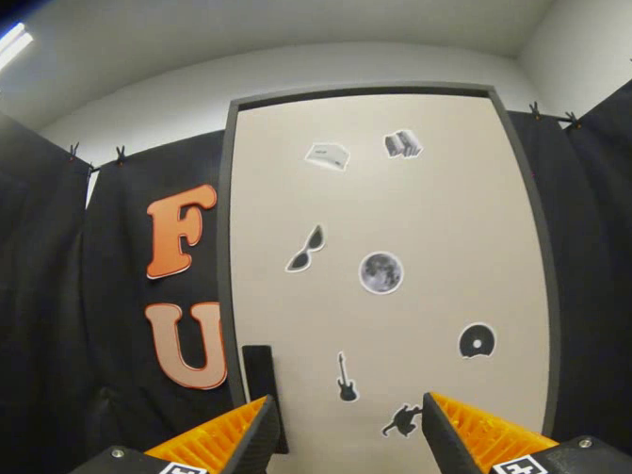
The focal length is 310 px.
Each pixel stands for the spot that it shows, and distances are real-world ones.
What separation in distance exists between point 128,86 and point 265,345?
98.96 inches

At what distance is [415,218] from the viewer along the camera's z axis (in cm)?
31.8

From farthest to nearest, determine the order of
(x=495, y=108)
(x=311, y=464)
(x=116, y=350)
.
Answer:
(x=116, y=350) → (x=495, y=108) → (x=311, y=464)

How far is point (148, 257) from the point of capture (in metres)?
0.943

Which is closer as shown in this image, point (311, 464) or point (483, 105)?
point (311, 464)

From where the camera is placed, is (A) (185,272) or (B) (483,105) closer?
(B) (483,105)

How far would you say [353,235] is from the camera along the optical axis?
32.2 cm

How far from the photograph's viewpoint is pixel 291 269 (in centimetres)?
32.0

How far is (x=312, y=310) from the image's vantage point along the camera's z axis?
30.4 centimetres

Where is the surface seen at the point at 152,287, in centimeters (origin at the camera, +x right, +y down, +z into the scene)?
(-54.5, 17.4, 90.5)

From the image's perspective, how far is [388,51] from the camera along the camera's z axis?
161.9cm

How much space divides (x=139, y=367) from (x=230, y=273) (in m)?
0.836

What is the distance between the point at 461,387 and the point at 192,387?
2.724ft

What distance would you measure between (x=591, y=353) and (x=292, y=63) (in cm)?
223.1

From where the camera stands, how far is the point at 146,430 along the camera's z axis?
0.743 metres

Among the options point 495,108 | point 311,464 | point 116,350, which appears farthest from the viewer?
point 116,350

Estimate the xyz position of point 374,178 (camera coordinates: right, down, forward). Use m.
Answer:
(0.064, -0.076, 0.338)

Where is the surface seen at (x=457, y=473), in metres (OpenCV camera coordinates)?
(0.047, 0.094, 0.068)

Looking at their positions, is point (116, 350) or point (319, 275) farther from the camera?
point (116, 350)

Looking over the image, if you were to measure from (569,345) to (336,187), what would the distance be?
1.008 m

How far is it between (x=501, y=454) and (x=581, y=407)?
46.50 inches

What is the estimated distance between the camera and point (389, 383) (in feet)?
0.889

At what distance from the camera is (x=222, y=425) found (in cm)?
10.2
